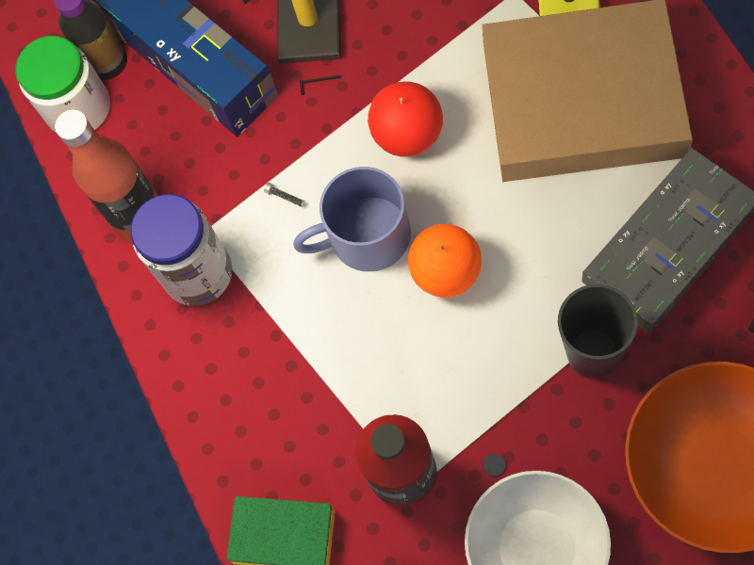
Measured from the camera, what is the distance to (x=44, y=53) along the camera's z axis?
1.415 meters

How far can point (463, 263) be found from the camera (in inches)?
52.12

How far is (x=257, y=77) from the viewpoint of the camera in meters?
1.419

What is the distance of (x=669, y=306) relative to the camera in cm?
132.3

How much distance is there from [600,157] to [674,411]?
10.80 inches

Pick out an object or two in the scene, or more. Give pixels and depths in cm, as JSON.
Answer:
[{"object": "cup", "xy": [596, 329], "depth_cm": 134.1}, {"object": "sponge", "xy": [280, 532], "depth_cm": 129.0}]

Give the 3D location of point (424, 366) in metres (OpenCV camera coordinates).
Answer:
(0.049, 0.086, 1.358)

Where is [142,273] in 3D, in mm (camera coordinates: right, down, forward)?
(-252, -10, 1430)

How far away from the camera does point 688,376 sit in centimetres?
128.8

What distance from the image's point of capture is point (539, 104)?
1.392 metres

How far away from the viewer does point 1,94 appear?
239.6cm

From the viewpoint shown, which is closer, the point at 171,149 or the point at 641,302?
the point at 641,302

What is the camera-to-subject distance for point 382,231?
1.409 m

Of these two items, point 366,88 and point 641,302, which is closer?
point 641,302

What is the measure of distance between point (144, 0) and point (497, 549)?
70.1cm

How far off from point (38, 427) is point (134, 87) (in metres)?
0.857

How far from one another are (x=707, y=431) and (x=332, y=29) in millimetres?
598

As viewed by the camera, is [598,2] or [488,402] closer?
[488,402]
